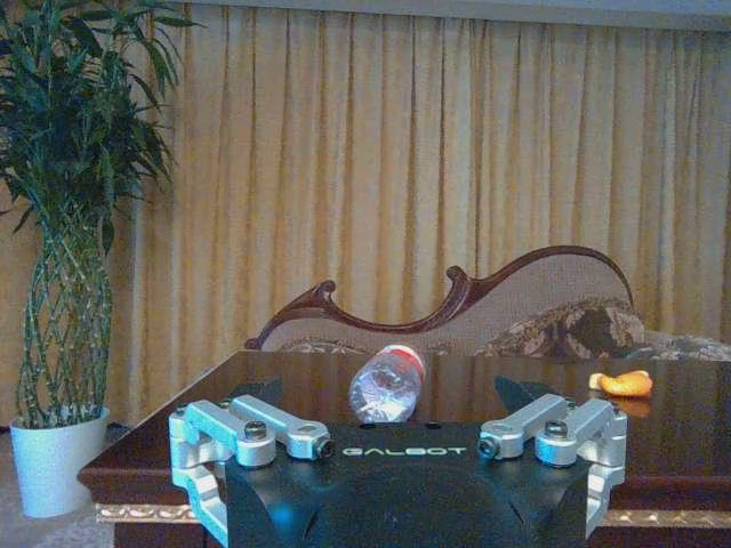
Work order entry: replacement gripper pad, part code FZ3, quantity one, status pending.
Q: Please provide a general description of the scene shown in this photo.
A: A robotic gripper with silver linkages extends over a dark, polished wooden table on which a clear plastic container with a red lid and a small orange object are visible. Behind the table are an ornate upholstered seat with a carved wooden frame and long beige curtains. A tall green plant in a white pot stands to the left.
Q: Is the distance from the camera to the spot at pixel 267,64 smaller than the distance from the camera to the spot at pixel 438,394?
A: nope
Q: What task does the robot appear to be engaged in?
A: Possibly reaching for a tabletop object.
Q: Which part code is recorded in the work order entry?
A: FZ3
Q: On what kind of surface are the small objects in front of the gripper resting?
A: They are resting on a dark, glossy wooden table.
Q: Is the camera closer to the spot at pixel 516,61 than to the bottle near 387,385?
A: nope
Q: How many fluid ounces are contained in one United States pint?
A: One United States pint contains 16 United States fluid ounces.
